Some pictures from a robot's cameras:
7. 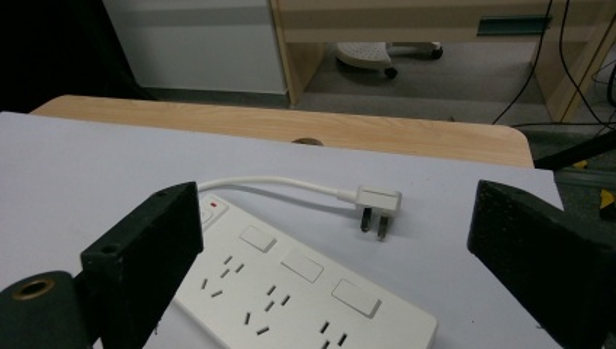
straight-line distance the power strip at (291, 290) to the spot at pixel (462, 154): 25.3 centimetres
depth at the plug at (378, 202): 25.0 centimetres
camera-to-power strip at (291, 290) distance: 21.2 centimetres
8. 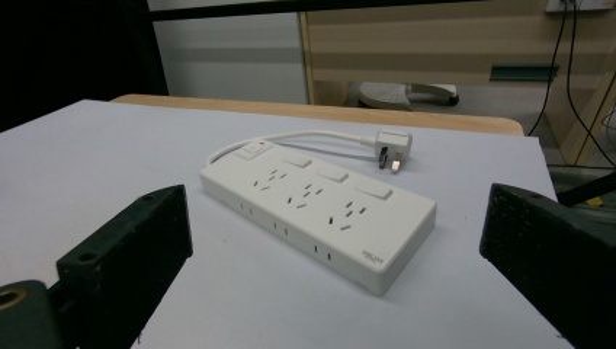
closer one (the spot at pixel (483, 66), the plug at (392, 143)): The plug at (392, 143)
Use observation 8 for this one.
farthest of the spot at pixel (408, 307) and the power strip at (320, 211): The power strip at (320, 211)
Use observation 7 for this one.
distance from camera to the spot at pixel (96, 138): 43.9 centimetres
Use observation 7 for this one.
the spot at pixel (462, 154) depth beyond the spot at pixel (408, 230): 8.9 centimetres
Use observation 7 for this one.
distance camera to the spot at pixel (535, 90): 147.4 centimetres
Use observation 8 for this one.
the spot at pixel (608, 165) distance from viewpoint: 130.0 centimetres
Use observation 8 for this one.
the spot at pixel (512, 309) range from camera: 19.3 centimetres
